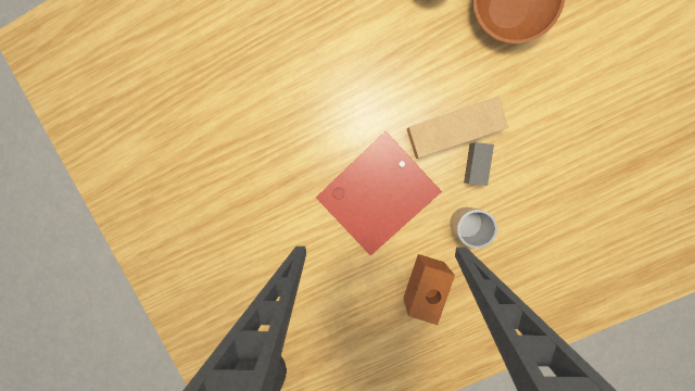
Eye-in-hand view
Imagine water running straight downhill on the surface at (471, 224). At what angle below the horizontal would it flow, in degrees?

0

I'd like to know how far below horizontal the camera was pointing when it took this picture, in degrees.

84

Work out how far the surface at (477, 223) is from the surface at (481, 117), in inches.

6.3

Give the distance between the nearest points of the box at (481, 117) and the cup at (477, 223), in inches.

3.7

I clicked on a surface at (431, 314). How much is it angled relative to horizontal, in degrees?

0

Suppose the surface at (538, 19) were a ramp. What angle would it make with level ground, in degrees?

42

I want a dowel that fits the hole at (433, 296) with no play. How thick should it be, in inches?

0.9

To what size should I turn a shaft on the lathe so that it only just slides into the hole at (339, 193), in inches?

0.8

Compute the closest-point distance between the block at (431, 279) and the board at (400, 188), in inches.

2.0

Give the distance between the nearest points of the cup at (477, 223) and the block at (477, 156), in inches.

1.4

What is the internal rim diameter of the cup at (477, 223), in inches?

1.9

